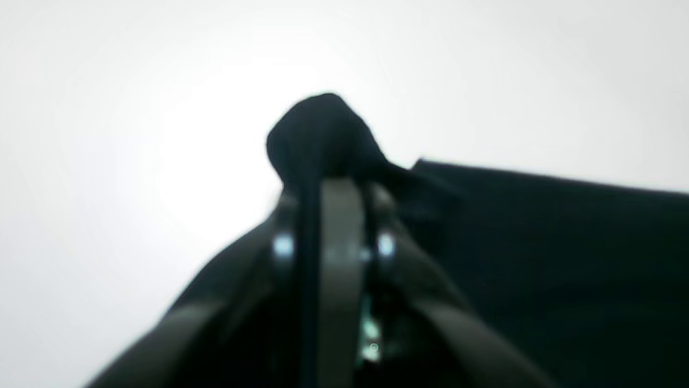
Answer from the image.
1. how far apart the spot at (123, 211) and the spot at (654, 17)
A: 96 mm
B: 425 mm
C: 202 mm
C: 202 mm
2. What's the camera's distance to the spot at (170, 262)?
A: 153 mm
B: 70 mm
A: 153 mm
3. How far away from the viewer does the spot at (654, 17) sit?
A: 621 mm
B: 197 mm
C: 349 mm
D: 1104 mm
B: 197 mm
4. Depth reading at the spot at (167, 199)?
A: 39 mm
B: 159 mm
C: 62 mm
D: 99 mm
B: 159 mm
